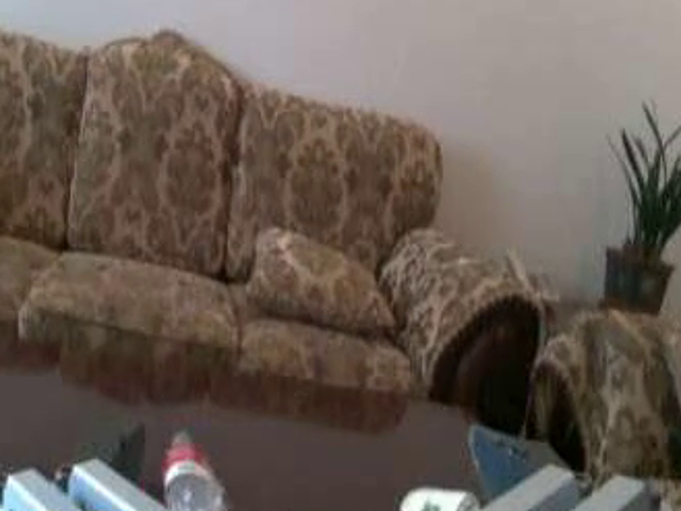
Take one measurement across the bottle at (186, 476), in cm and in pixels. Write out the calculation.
Real size ≈ 7.2 cm
Opposite edges: (163, 481), (214, 472)
Size in the image = √((214 − 163)² + (481 − 472)²) = 52 px
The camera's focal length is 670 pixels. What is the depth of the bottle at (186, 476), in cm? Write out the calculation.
Distance from the camera = focal length × real size / size in the image = 670 × 7.2 / 52 = 92.8 cm
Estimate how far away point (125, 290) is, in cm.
190.8
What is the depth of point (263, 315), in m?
2.04
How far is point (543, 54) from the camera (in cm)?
284.1
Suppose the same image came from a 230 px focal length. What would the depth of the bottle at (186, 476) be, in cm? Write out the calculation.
Distance from the camera = focal length × real size / size in the image = 230 × 7.2 / 52 = 31.8 cm
